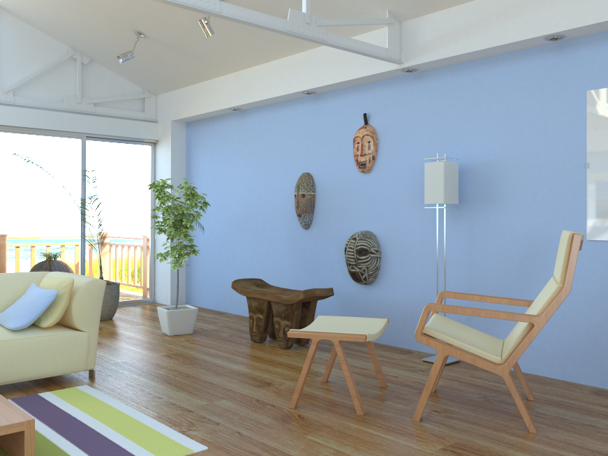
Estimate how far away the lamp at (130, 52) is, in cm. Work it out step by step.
Edge pixels: (142, 33), (119, 63)
Real span ≈ 37.5 cm
Span in the image = √((142 - 119)² + (63 - 33)²) = 38 px
Focal length ≈ 620 px
Depth = focal length × real span / span in the image = 620 × 37.5 / 38 = 611.8 cm
